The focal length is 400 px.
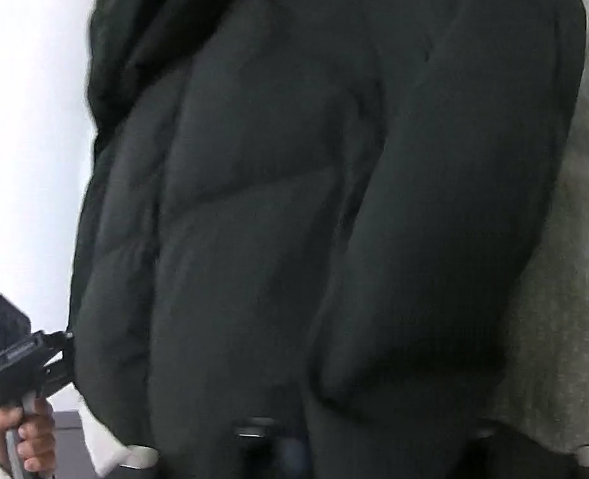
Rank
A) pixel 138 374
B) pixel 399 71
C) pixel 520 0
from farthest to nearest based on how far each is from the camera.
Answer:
1. pixel 138 374
2. pixel 399 71
3. pixel 520 0

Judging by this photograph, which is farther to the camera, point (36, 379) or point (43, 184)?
point (43, 184)

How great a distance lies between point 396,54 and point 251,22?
0.126 meters

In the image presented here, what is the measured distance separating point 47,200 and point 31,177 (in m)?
0.108

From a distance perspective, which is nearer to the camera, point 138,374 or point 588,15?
point 588,15

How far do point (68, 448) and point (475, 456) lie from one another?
4.671 ft

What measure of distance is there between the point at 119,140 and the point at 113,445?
0.442m

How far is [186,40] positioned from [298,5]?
156 millimetres

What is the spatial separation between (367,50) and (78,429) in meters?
1.406

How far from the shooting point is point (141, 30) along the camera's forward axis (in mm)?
304

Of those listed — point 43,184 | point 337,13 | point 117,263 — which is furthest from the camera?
point 43,184

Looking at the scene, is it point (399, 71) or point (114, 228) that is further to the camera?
point (114, 228)

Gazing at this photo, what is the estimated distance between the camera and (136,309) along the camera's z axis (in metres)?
0.276

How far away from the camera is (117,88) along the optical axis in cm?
38.5

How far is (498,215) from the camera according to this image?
9.1 cm

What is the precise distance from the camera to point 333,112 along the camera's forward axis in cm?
15.4

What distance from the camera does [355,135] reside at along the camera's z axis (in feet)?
0.475

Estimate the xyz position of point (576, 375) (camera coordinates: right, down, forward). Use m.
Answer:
(0.092, 0.046, 0.101)

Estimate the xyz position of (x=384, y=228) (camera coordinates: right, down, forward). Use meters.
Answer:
(0.023, -0.003, 0.101)

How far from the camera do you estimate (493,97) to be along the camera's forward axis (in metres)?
0.089

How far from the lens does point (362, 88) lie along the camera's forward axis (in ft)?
0.482

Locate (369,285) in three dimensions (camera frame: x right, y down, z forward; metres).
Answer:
(0.019, 0.012, 0.099)

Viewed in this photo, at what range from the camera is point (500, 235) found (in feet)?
0.299
